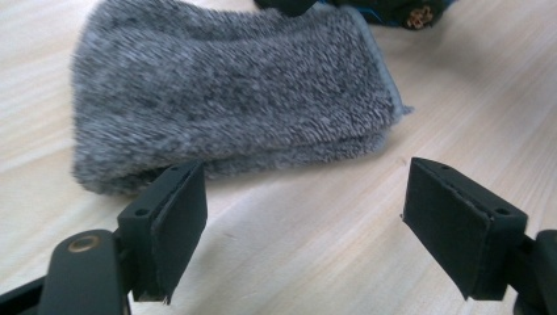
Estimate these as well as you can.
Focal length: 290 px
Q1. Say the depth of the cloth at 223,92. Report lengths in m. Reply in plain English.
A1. Roughly 0.130 m.

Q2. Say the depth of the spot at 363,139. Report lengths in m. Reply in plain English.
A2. Roughly 0.148 m.

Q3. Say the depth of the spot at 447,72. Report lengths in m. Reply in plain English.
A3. Roughly 0.196 m.

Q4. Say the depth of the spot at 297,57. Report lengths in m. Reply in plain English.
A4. Roughly 0.140 m.

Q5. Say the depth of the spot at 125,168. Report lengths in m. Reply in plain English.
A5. Roughly 0.116 m.

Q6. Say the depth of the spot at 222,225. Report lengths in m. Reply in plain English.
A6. Roughly 0.132 m.

